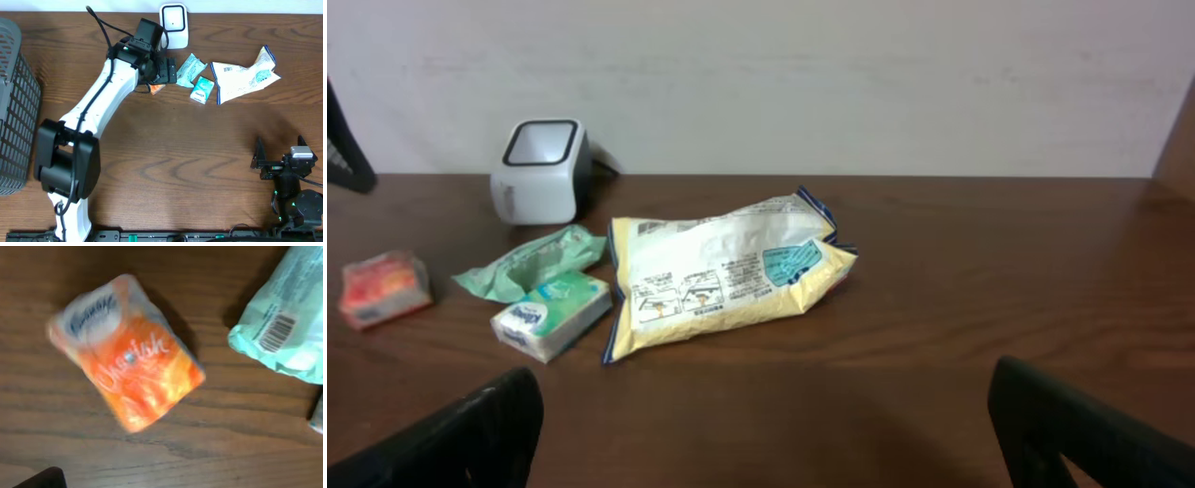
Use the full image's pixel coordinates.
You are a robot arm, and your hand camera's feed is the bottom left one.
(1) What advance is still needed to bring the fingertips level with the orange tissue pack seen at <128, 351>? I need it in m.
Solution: 0.077 meters
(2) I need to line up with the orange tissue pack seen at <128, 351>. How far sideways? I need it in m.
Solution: Left 0.039 meters
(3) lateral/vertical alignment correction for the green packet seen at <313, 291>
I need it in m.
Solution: Right 0.062 meters; up 0.035 meters
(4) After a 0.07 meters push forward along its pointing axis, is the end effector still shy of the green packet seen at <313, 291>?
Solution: Yes
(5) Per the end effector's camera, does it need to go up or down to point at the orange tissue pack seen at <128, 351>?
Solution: Up
